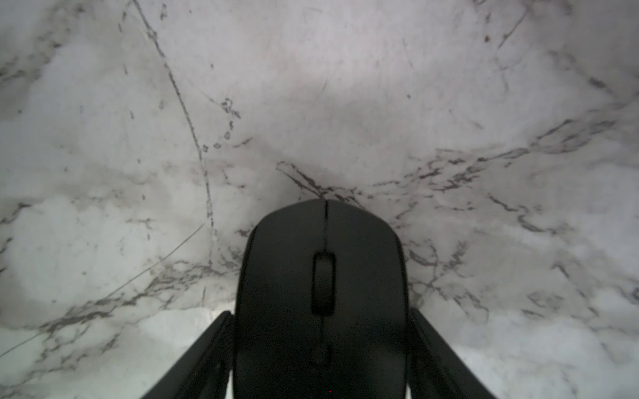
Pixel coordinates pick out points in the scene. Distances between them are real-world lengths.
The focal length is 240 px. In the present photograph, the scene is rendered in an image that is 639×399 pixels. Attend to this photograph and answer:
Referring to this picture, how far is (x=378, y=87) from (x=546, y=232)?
83 millimetres

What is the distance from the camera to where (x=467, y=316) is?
0.099 metres

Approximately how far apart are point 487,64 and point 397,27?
0.113 ft

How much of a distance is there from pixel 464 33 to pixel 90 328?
0.182m

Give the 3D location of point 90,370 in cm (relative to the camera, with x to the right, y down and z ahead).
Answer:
(-9.8, 6.8, 10.2)

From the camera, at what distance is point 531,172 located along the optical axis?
0.299 ft

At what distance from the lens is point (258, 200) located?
9.2 cm

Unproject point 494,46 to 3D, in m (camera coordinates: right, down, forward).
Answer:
(0.062, -0.051, 0.085)

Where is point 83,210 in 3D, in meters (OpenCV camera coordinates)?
(-0.093, 0.004, 0.093)

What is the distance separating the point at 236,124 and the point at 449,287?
10.2cm

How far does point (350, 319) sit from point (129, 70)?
0.113m

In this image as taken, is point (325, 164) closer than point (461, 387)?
No

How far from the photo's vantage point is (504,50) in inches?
3.36

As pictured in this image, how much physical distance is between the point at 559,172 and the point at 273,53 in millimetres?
114

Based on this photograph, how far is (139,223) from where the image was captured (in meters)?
0.093

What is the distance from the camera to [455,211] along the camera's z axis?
0.093 metres

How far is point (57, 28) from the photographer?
0.274 ft

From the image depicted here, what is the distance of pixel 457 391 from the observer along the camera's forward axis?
0.060 meters

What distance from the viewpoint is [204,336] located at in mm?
73

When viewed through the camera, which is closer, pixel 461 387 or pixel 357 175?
pixel 461 387

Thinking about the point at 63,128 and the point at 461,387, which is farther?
the point at 63,128
